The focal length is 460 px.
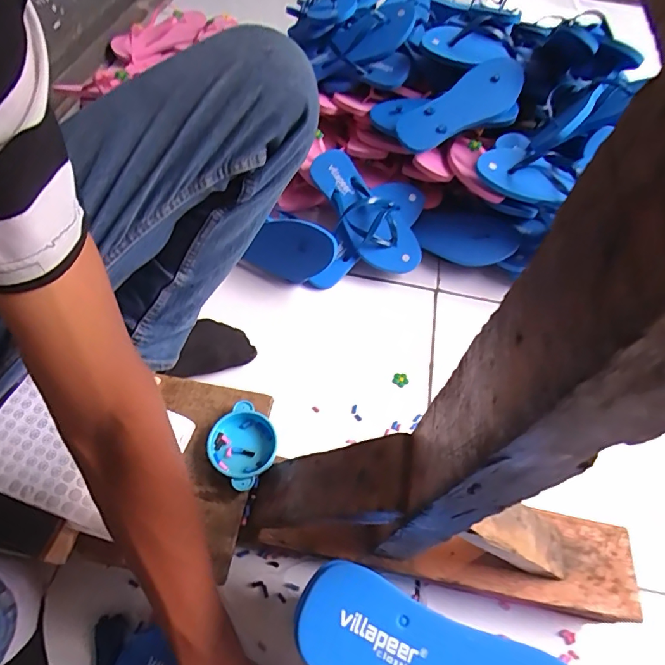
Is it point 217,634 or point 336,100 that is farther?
point 336,100

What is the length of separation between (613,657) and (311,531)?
0.352 metres

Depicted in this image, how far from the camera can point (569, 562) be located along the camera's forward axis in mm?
484

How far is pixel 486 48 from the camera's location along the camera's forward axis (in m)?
0.749

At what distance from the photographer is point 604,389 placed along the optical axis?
0.123 meters

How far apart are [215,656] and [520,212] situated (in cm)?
71.0

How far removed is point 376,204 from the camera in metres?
0.722

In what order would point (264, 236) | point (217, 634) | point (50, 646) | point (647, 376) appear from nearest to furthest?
1. point (647, 376)
2. point (217, 634)
3. point (50, 646)
4. point (264, 236)

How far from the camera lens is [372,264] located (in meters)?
0.745

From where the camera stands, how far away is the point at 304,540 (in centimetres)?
47.2

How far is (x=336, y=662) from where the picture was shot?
1.002 ft

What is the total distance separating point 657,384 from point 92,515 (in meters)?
0.463

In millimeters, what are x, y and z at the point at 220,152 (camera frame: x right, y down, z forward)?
(-93, -149, 377)

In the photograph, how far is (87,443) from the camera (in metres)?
0.317

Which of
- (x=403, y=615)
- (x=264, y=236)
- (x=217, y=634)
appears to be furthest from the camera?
(x=264, y=236)

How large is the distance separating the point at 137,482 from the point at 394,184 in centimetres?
63.1

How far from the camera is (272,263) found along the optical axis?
2.398 ft

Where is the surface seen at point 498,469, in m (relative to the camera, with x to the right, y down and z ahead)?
(0.070, 0.058, 0.192)

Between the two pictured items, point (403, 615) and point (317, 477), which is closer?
point (403, 615)

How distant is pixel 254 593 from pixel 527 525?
29.9cm

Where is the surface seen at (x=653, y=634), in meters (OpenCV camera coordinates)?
(0.358, 0.337, 0.507)

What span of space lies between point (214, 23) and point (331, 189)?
596 millimetres

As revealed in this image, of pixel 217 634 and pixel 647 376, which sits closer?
pixel 647 376
